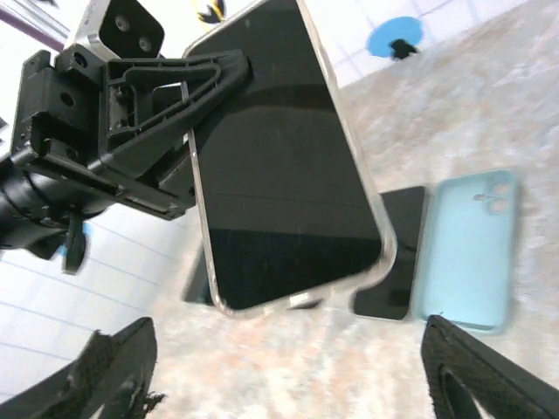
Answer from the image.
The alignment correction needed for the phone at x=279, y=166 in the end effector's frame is 0.2 inches to the left and 1.1 inches up.
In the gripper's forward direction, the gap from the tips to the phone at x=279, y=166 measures 2.5 inches.
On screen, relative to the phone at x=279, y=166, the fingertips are lower.
